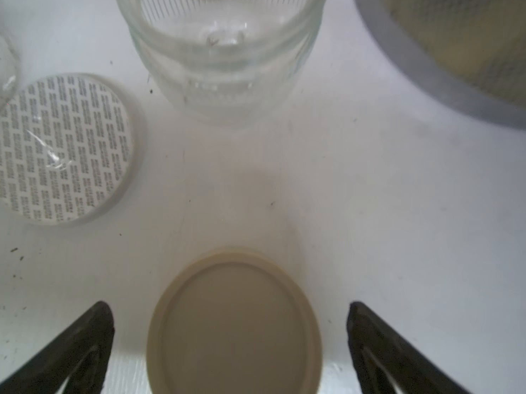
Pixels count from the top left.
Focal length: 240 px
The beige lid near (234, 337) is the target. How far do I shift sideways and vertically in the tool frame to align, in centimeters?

0.2 centimeters to the right, 2.3 centimeters down

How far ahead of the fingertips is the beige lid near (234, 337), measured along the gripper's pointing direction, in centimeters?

0.6 centimeters

